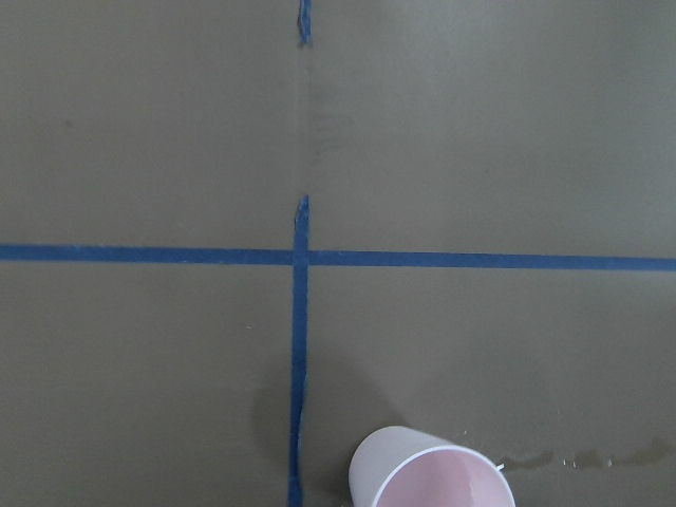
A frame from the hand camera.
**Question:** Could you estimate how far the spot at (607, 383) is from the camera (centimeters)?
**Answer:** About 35.5 cm from the camera.

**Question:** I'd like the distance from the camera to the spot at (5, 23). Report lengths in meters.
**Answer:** 0.294 m or so.

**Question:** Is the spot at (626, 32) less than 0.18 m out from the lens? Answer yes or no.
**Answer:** No.

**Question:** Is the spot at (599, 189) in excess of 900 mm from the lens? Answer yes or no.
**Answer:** No.

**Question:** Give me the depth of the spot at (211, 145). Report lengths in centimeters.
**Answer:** I'd say 31.3 cm.

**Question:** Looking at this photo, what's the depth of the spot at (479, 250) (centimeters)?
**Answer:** The spot at (479, 250) sits about 34.4 cm away.

